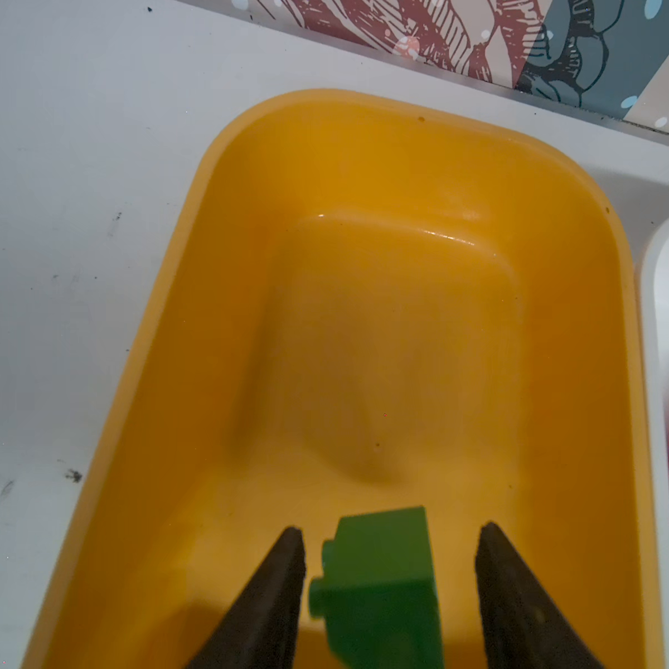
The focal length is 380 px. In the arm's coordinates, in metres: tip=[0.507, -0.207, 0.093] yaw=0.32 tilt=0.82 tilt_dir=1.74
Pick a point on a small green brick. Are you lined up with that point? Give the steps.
Small green brick: at (383, 573)
Where the gripper would land if lowered straight down: (382, 539)
Error right in the image ≈ -0.002 m
Error up in the image ≈ -0.005 m
Image right, in the arm's axes = (cos(yaw), sin(yaw)) = (cos(0.32), sin(0.32)) = (0.949, 0.315)
Image up, in the arm's axes = (-sin(yaw), cos(yaw)) = (-0.315, 0.949)
Move = error right * image right + error up * image up = -0.002 * (0.949, 0.315) + (-0.005) * (-0.315, 0.949) = (0.000, -0.005) m
New position = tip + move = (0.507, -0.207) + (0.000, -0.005) = (0.507, -0.212) m
Distance to move = sqrt(0.000^2 + (-0.005)^2) = 0.005 m
Lined up (within 0.02 m)? 0.005 < 0.02, so yes
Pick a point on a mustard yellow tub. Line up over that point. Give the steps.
Mustard yellow tub: at (626, 324)
Where the gripper would land if lowered straight down: (382, 539)
Error right in the image ≈ 0.089 m
Error up in the image ≈ 0.063 m
Image right, in the arm's axes = (cos(yaw), sin(yaw)) = (cos(0.32), sin(0.32)) = (0.949, 0.315)
Image up, in the arm's axes = (-sin(yaw), cos(yaw)) = (-0.315, 0.949)
Move = error right * image right + error up * image up = 0.089 * (0.949, 0.315) + 0.063 * (-0.315, 0.949) = (0.065, 0.088) m
New position = tip + move = (0.507, -0.207) + (0.065, 0.088) = (0.572, -0.119) m
Distance to move = sqrt(0.065^2 + 0.088^2) = 0.109 m
Lined up before the move (within 0.02 m)? 0.109 >= 0.02, so no
